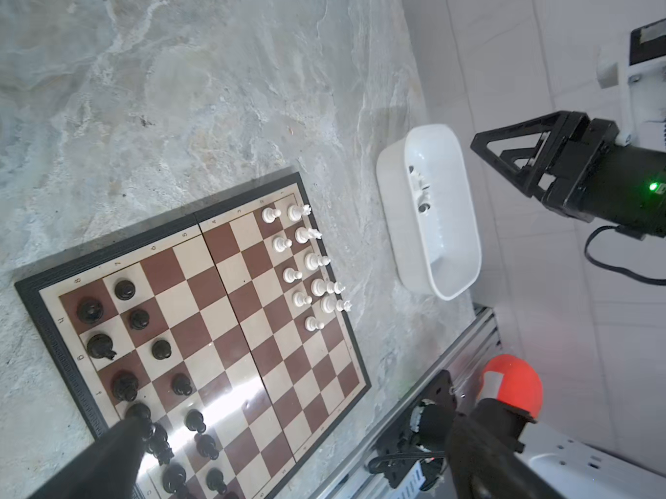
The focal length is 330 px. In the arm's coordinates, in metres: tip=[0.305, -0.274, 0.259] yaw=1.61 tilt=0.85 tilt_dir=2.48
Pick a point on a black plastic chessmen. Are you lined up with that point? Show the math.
Black plastic chessmen: pixel (101, 343)
Where the gripper would land if lowered straight down: (127, 348)
Gap right in the image ≈ -0.021 m
Gap up in the image ≈ 0.007 m
Image right, in the arm's axes = (cos(yaw), sin(yaw)) = (cos(1.61), sin(1.61)) = (-0.039, 0.999)
Image up, in the arm's axes = (-sin(yaw), cos(yaw)) = (-0.999, -0.039)
Move = gap right × image right + gap up × image up = -0.021 × (-0.039, 0.999) + 0.007 × (-0.999, -0.039) = (-0.006, -0.021) m
New position = tip + move = (0.305, -0.274) + (-0.006, -0.021) = (0.299, -0.295) m
Distance to move = √((-0.006)² + (-0.021)²) = 0.022 m
Lined up (within 0.02 m)? 0.022 ≥ 0.02, so no
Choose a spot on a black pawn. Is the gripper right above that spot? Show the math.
Black pawn: pixel (123, 288)
Where the gripper would land if lowered straight down: (127, 348)
Gap right in the image ≈ -0.007 m
Gap up in the image ≈ 0.047 m
Image right, in the arm's axes = (cos(yaw), sin(yaw)) = (cos(1.61), sin(1.61)) = (-0.039, 0.999)
Image up, in the arm's axes = (-sin(yaw), cos(yaw)) = (-0.999, -0.039)
Move = gap right × image right + gap up × image up = -0.007 × (-0.039, 0.999) + 0.047 × (-0.999, -0.039) = (-0.047, -0.009) m
New position = tip + move = (0.305, -0.274) + (-0.047, -0.009) = (0.258, -0.283) m
Distance to move = √((-0.047)² + (-0.009)²) = 0.048 m
Lined up (within 0.02 m)? 0.048 ≥ 0.02, so no
